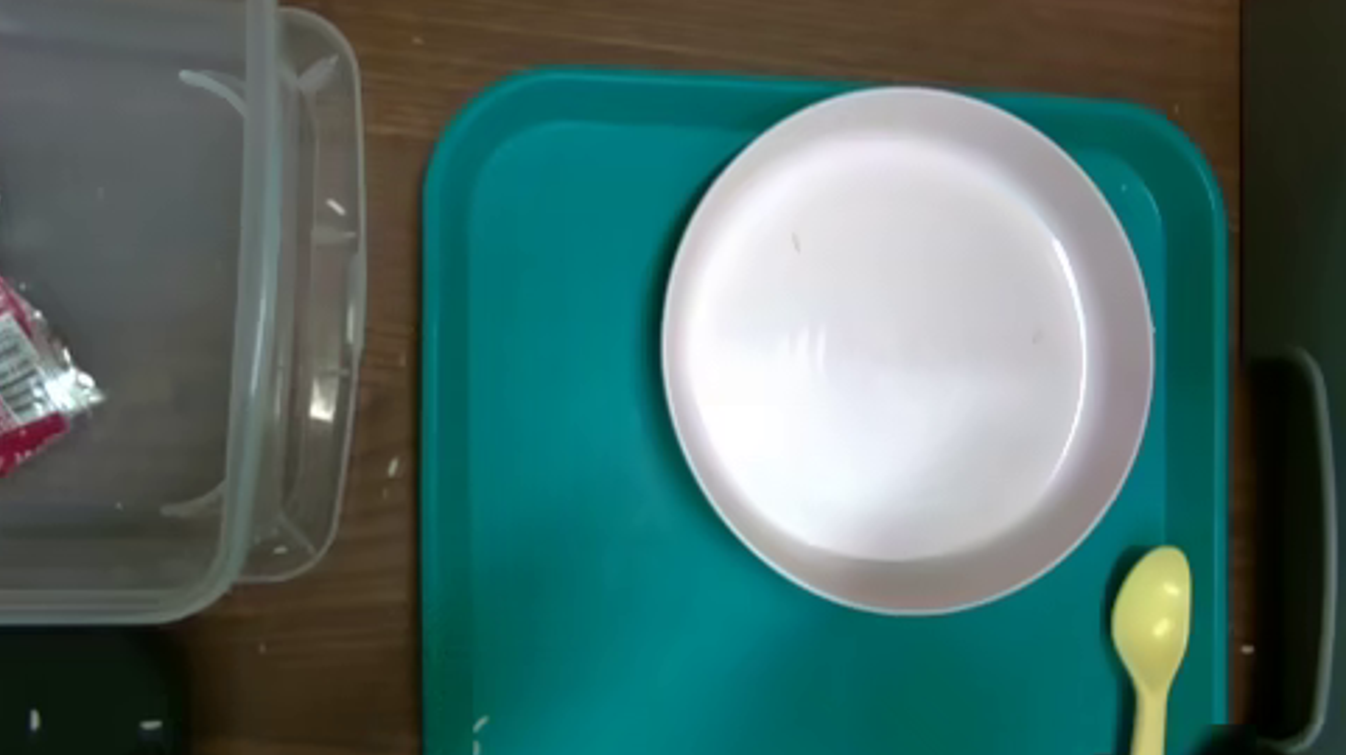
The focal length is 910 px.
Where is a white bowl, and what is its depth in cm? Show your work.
Position in the image: (905, 336)
Endpoints: (908, 90), (908, 613)
Apparent span = 613 - 90 = 523 px
True span ≈ 18.8 cm
Depth = focal length × true span / apparent span = 910 × 18.8 / 523 = 32.7 cm
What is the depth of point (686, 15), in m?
0.330
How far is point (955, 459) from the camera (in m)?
0.342
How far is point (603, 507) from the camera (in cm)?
32.3
